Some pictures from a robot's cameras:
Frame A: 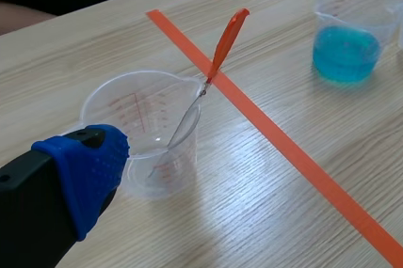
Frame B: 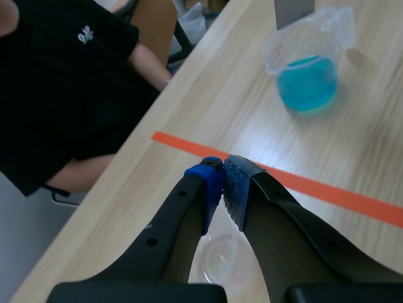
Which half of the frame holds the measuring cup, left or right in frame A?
right
